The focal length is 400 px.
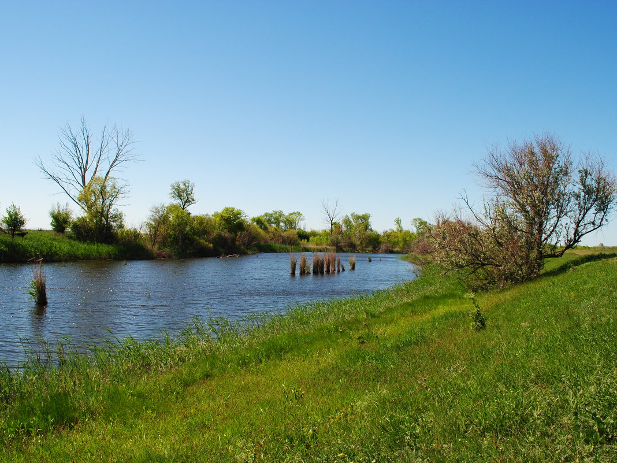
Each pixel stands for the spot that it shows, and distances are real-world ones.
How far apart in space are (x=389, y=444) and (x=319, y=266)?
33.0m

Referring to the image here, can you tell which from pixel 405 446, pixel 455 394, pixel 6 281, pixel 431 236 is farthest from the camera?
pixel 6 281

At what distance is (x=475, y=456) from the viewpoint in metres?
3.47

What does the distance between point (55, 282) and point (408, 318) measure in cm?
2194

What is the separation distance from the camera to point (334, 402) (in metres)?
5.53

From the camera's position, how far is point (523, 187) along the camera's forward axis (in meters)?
17.5

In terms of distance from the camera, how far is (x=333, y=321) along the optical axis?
1237 cm

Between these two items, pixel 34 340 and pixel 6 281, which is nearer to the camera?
pixel 34 340

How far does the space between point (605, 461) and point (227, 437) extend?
11.9ft

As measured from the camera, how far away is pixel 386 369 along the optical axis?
6.69 m

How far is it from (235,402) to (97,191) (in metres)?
47.6

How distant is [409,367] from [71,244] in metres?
43.9

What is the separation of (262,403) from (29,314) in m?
14.0

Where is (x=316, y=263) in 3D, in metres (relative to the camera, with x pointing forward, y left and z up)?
(36.87, -0.75, -2.98)

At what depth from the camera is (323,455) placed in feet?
12.8

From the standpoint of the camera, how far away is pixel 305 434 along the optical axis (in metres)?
4.44

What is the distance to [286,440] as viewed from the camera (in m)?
4.30

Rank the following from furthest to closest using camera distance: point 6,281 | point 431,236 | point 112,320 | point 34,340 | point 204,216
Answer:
point 204,216 → point 6,281 → point 431,236 → point 112,320 → point 34,340

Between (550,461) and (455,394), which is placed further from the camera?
(455,394)

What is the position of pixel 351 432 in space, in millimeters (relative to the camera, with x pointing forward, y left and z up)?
(4352, -463, -2175)

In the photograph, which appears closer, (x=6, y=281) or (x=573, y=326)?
(x=573, y=326)

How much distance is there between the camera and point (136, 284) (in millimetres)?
25287

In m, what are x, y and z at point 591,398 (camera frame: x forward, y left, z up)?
(3.82, -2.64, -1.56)
